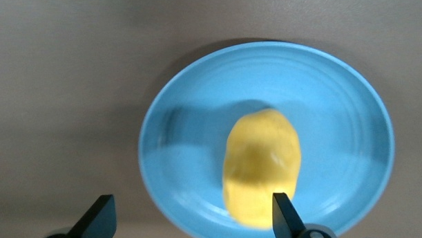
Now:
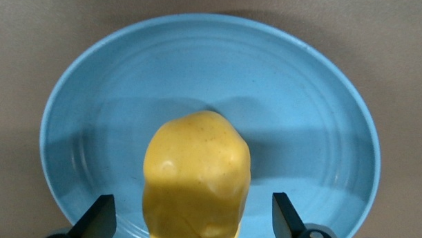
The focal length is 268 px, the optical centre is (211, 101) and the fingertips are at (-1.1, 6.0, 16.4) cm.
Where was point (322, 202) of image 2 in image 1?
[353, 167]
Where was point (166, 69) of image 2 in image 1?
[239, 78]
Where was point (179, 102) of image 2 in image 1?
[246, 102]
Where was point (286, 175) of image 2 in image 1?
[323, 153]
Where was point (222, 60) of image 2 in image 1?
[281, 73]
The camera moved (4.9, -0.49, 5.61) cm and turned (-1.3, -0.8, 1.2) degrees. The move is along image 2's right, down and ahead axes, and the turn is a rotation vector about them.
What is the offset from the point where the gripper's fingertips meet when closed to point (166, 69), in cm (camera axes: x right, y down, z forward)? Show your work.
In image 1: (239, 78)
Lens distortion: small
Without the rotation = (239, 78) rotated by (1.3, 0.8, -1.2) degrees = (242, 71)
Shift in x = 242 − 166 = 76 px
Pixels from centre = 242 − 211 = 31 px
Depth = (focal length × move right − pixels from centre × move ahead) / shift = (268 × 4.9 − 31 × 5.61) / 76 = (1313.2 − 173.91) / 76 = 1139.29 / 76 = 15.0 cm
Right of the camera = (x − centre x) × depth / focal length = (166 − 211) × 15.0 / 268 = -2.5 cm
Down from the camera = (y − centre y) × depth / focal length = (69 − 101) × 15.0 / 268 = -1.8 cm
From the fingertips = (right, down, depth) − fingertips = (-2.5, -1.8, 15.0) − (-1.1, 6.0, 16.4) = (-1.4, -7.8, -1.4) cm
Between the fingers? no
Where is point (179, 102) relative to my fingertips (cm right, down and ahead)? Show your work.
In image 1: (246, 102)
Lens distortion: small
Without the rotation = (246, 102) rotated by (1.3, 0.8, -1.2) degrees = (250, 95)
Shift in x = 250 − 179 = 71 px
Pixels from centre = 250 − 211 = 39 px
Depth = (focal length × move right − pixels from centre × move ahead) / shift = (268 × 4.9 − 39 × 5.61) / 71 = (1313.2 − 218.79) / 71 = 1094.41 / 71 = 15.4 cm
Right of the camera = (x − centre x) × depth / focal length = (179 − 211) × 15.4 / 268 = -1.8 cm
Down from the camera = (y − centre y) × depth / focal length = (102 − 101) × 15.4 / 268 = 0.1 cm
From the fingertips = (right, down, depth) − fingertips = (-1.8, 0.1, 15.4) − (-1.1, 6.0, 16.4) = (-0.7, -5.9, -1.0) cm
Between the fingers? no
